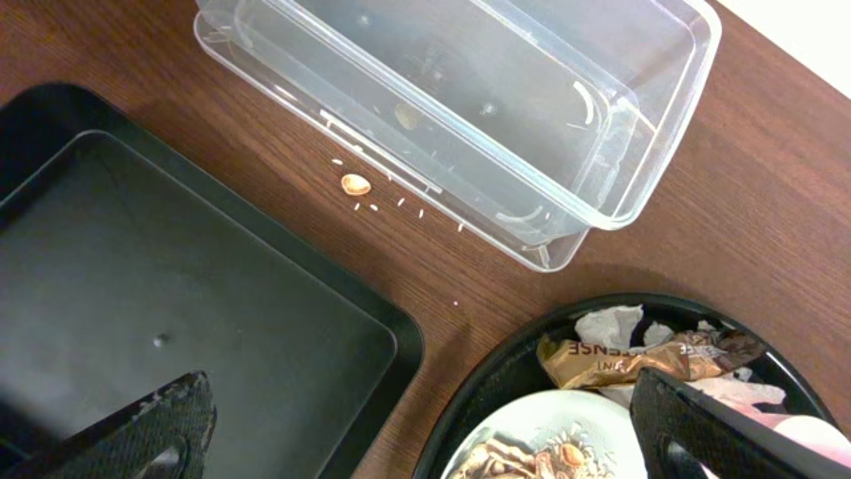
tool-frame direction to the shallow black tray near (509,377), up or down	down
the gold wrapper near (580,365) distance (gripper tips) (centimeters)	21.0
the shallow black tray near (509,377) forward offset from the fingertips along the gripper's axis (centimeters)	15.7
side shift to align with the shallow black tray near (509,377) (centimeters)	right 5.8
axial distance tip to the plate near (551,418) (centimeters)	13.5
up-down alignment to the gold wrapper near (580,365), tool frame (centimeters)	down 12.0
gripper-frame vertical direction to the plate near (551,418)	down
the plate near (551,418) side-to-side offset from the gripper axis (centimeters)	right 8.3
